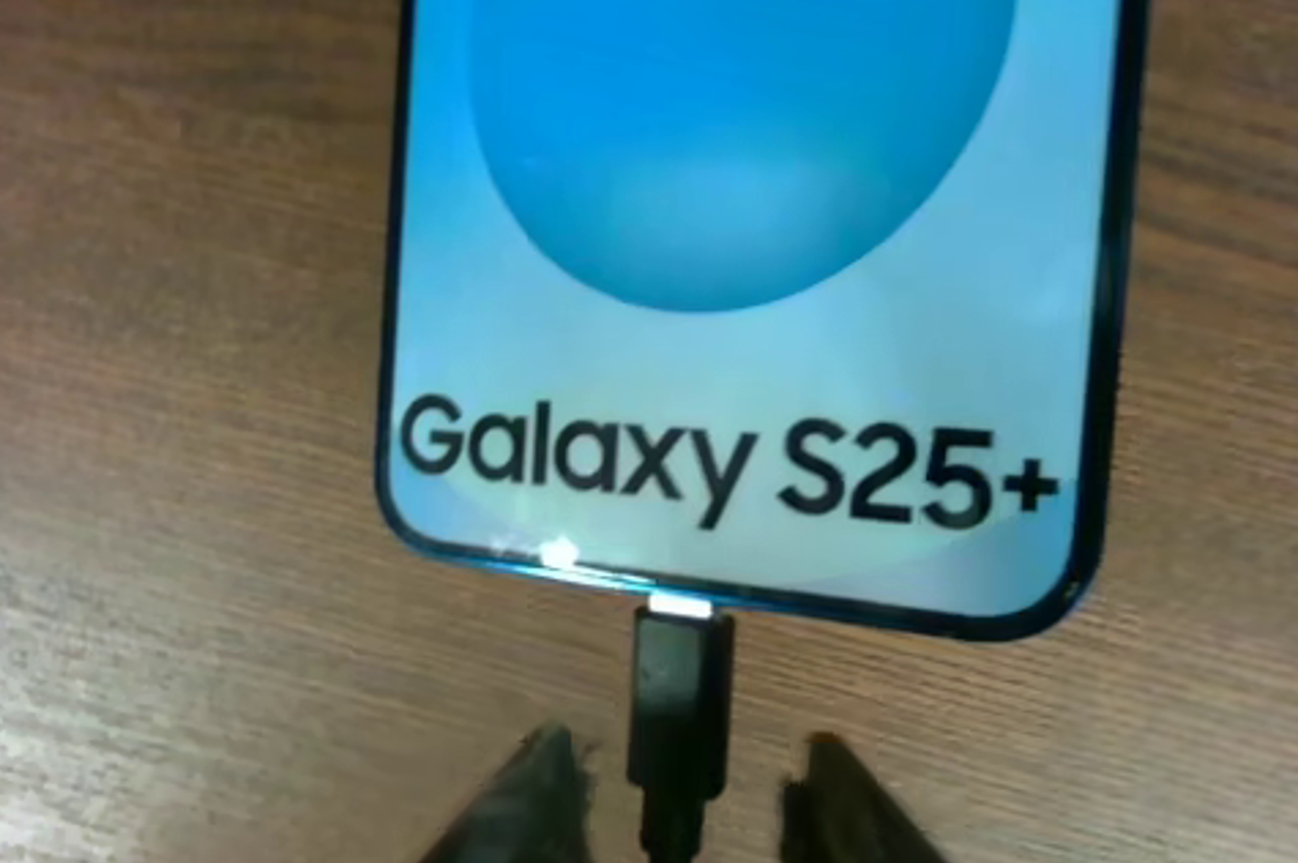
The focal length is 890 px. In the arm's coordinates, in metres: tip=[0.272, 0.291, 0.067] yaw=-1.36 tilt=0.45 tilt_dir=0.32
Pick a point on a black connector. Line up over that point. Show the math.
Black connector: at (681, 708)
Spot straight below the gripper: (692, 771)
Gap right in the picture ≈ 0.000 m
Gap up in the picture ≈ 0.009 m
Picture right, in the arm's axes = (cos(yaw), sin(yaw)) = (cos(-1.36), sin(-1.36)) = (0.209, -0.978)
Picture up, in the arm's axes = (-sin(yaw), cos(yaw)) = (0.978, 0.209)
Move = gap right * picture right + gap up * picture up = 0.000 * (0.209, -0.978) + 0.009 * (0.978, 0.209) = (0.009, 0.002) m
New position = tip + move = (0.272, 0.291) + (0.009, 0.002) = (0.281, 0.293) m
Length of the move = sqrt(0.009^2 + 0.002^2) = 0.009 m
Lined up before the move (within 0.02 m)? 0.009 < 0.02, so yes
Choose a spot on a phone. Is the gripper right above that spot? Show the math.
Phone: at (766, 162)
Spot straight below the gripper: (692, 771)
Gap right in the picture ≈ 0.008 m
Gap up in the picture ≈ 0.061 m
Picture right, in the arm's axes = (cos(yaw), sin(yaw)) = (cos(-1.36), sin(-1.36)) = (0.209, -0.978)
Picture up, in the arm's axes = (-sin(yaw), cos(yaw)) = (0.978, 0.209)
Move = gap right * picture right + gap up * picture up = 0.008 * (0.209, -0.978) + 0.061 * (0.978, 0.209) = (0.061, 0.005) m
New position = tip + move = (0.272, 0.291) + (0.061, 0.005) = (0.333, 0.296) m
Length of the move = sqrt(0.061^2 + 0.005^2) = 0.061 m
Lined up (within 0.02 m)? 0.061 >= 0.02, so no
